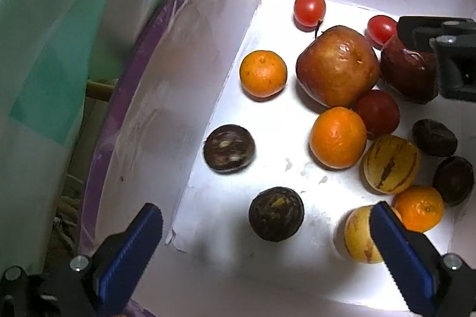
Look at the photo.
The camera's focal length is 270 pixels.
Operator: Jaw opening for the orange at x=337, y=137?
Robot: ~4.2 centimetres
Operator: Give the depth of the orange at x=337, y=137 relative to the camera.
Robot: ~18.7 centimetres
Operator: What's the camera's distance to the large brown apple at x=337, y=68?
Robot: ~18.4 centimetres
